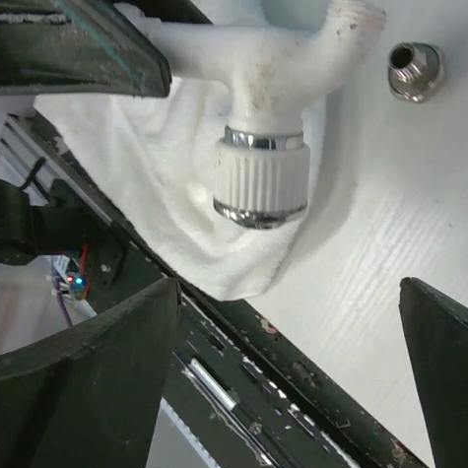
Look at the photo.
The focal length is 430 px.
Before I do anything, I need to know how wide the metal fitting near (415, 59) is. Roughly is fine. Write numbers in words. Four centimetres
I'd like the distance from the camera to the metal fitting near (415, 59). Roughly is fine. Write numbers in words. Twenty-eight centimetres
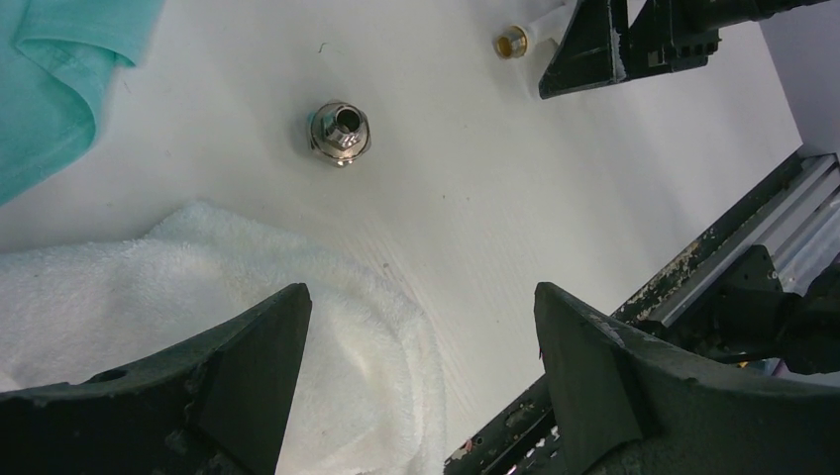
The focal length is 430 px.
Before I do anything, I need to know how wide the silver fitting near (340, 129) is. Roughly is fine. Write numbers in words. Four centimetres
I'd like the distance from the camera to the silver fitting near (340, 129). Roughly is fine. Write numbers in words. Twenty-five centimetres
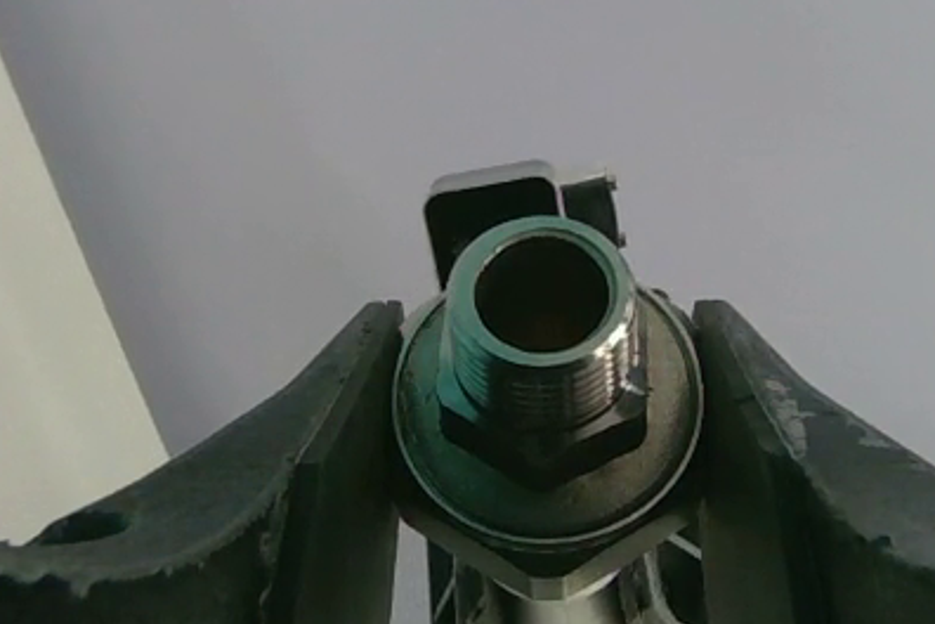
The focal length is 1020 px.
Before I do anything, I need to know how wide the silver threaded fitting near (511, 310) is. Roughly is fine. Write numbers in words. Two centimetres
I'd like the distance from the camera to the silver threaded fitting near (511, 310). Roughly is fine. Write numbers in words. Twelve centimetres
